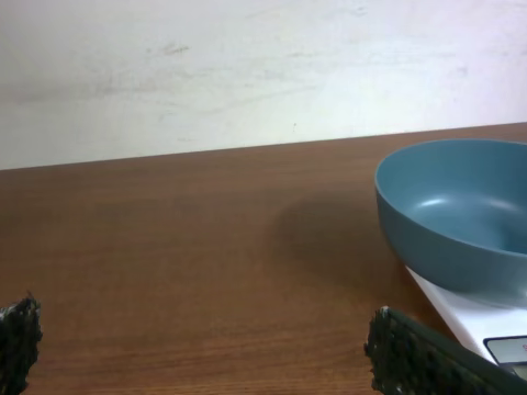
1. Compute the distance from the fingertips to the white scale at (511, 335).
26.3 centimetres
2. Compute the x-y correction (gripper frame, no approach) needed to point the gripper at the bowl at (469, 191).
24.8 centimetres right, 7.1 centimetres down
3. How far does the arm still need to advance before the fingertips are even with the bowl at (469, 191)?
23.7 centimetres
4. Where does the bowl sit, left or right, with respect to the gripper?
Right
